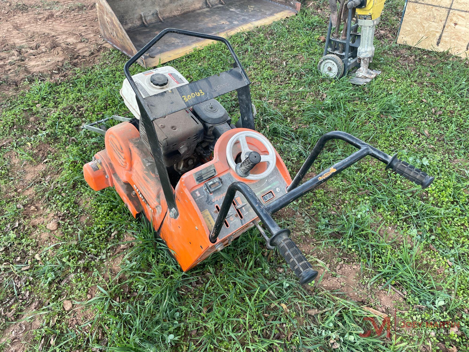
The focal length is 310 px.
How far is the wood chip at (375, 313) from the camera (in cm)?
232.8
